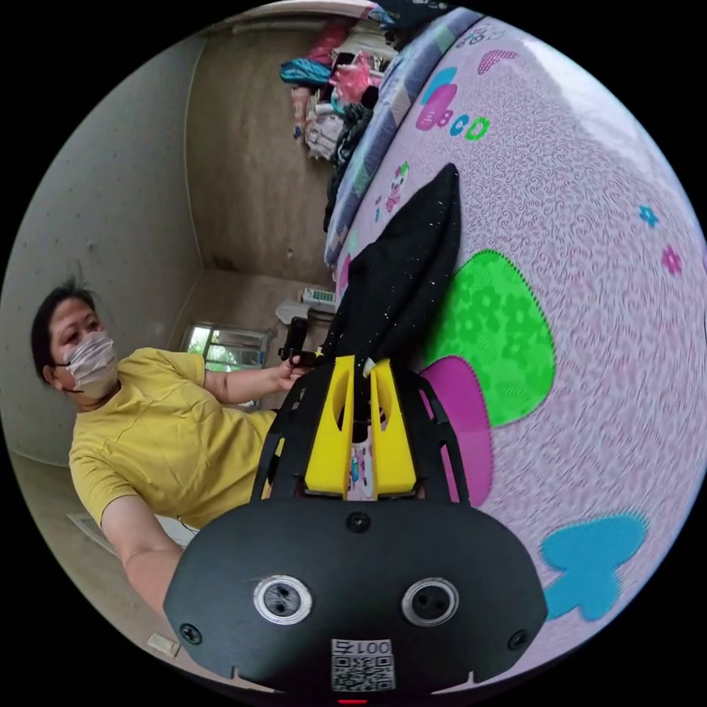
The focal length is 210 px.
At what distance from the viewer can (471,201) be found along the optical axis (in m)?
0.144

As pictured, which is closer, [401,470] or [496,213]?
[401,470]

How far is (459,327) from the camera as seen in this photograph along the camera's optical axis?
16.3cm

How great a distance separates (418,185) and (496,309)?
247 mm

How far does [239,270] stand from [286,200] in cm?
151.2

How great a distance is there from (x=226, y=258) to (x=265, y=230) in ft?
2.960

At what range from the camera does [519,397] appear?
106 millimetres

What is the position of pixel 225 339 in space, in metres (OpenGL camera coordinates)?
(-1.942, 0.328, -2.748)

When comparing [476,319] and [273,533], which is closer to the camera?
[273,533]

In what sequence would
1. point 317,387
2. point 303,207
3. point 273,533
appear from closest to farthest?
point 273,533, point 317,387, point 303,207

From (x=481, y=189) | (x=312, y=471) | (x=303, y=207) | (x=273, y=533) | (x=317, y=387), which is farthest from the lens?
(x=303, y=207)

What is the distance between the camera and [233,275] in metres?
3.018

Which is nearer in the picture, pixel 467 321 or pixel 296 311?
pixel 467 321

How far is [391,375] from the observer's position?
104 millimetres

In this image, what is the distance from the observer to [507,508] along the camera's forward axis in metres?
0.093

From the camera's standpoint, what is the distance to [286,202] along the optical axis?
2213 mm

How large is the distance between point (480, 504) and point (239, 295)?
3607 mm

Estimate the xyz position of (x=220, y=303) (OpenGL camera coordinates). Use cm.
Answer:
(-211.4, 90.0, -278.4)

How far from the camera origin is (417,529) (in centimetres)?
4.2

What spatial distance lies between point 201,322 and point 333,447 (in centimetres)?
346.7

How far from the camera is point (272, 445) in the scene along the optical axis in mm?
72

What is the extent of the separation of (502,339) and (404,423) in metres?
0.098

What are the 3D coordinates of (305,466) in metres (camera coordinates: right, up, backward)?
(-0.017, -0.035, -0.064)
